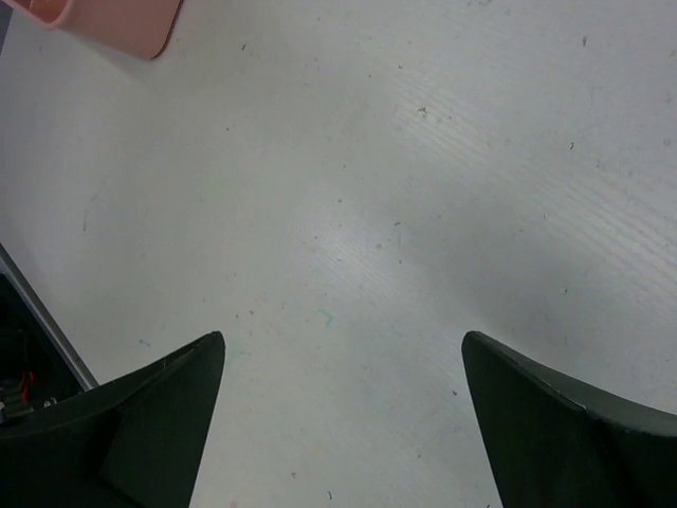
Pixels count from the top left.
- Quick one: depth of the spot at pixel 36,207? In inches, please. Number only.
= 18.2
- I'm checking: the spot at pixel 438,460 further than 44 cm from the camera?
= No.
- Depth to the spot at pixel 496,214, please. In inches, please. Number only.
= 9.1
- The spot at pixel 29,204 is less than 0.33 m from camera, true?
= No.
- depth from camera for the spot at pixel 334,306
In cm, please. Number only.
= 28.1
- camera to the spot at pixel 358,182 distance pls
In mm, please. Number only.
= 271
